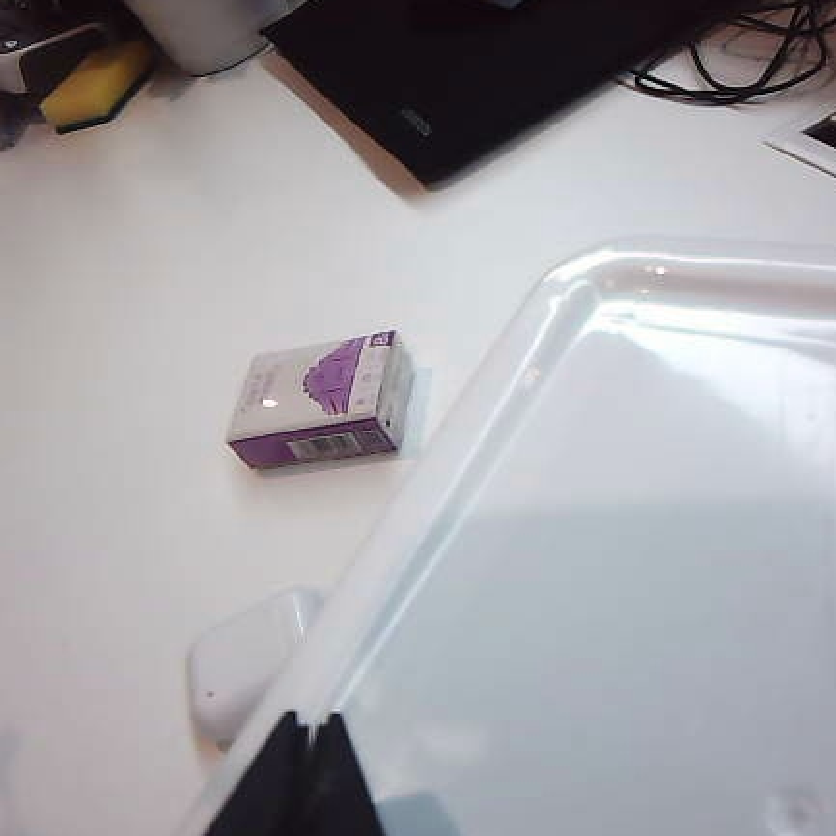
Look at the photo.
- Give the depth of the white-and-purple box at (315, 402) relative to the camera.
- ~38.1 centimeters
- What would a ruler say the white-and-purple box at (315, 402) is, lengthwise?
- ~8.0 centimeters
